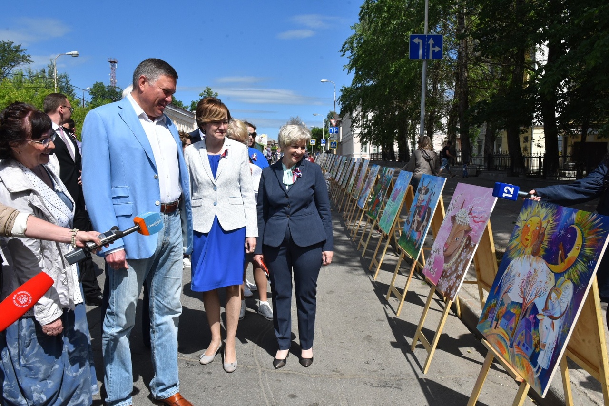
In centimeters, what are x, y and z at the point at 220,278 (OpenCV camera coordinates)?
(-63, 57, 387)

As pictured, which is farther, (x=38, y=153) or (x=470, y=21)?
(x=470, y=21)

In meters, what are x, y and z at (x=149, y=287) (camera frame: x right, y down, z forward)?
(-1.03, 0.56, 3.42)

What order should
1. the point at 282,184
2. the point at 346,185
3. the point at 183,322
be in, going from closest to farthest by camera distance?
the point at 282,184 → the point at 183,322 → the point at 346,185

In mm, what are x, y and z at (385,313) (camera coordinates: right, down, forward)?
(871, 1192, 5586)

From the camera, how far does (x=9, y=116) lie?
106 inches

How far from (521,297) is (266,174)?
2.11 m

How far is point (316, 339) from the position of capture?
478cm

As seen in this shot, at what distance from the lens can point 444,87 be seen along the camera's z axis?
102 feet

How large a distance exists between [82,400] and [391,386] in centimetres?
211

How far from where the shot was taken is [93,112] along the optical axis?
9.96ft

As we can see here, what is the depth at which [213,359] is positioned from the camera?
13.8 feet

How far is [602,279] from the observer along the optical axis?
3.20 metres

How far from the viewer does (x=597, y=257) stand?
98.3 inches

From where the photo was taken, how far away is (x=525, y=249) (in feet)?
10.3

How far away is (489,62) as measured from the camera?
72.4 ft

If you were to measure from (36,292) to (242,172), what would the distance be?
212 centimetres

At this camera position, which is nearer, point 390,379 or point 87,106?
point 390,379

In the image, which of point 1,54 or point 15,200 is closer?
point 15,200

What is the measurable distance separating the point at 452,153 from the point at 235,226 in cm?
2895

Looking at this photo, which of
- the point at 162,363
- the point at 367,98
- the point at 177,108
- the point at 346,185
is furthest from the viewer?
the point at 177,108

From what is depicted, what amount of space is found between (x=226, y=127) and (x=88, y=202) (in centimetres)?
133

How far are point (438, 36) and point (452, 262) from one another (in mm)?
13682
